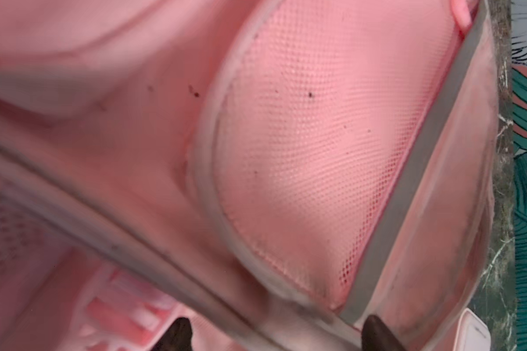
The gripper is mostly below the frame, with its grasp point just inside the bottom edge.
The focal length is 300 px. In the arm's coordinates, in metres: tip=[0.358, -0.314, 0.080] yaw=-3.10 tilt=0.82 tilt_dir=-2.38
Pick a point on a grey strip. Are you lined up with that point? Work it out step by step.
Grey strip: at (380, 244)
Spot straight below the gripper: (271, 334)
Error right in the image ≈ 0.046 m
Error up in the image ≈ 0.021 m
Image right, in the arm's axes = (cos(yaw), sin(yaw)) = (cos(-3.10), sin(-3.10)) = (-0.999, -0.042)
Image up, in the arm's axes = (-sin(yaw), cos(yaw)) = (0.042, -0.999)
Move = error right × image right + error up × image up = 0.046 × (-0.999, -0.042) + 0.021 × (0.042, -0.999) = (-0.045, -0.023) m
Target = tip + move = (0.358, -0.314) + (-0.045, -0.023) = (0.313, -0.337) m
Length of the move = √((-0.045)² + (-0.023)²) = 0.051 m
Lined up (within 0.02 m)? 0.051 ≥ 0.02, so no
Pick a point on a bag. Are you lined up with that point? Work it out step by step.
Bag: at (111, 44)
Spot straight below the gripper: (271, 334)
Error right in the image ≈ -0.046 m
Error up in the image ≈ 0.077 m
Image right, in the arm's axes = (cos(yaw), sin(yaw)) = (cos(-3.10), sin(-3.10)) = (-0.999, -0.042)
Image up, in the arm's axes = (-sin(yaw), cos(yaw)) = (0.042, -0.999)
Move = error right × image right + error up × image up = -0.046 × (-0.999, -0.042) + 0.077 × (0.042, -0.999) = (0.049, -0.075) m
Target = tip + move = (0.358, -0.314) + (0.049, -0.075) = (0.407, -0.389) m
Length of the move = √(0.049² + (-0.075)²) = 0.090 m
Lined up (within 0.02 m)? 0.090 ≥ 0.02, so no
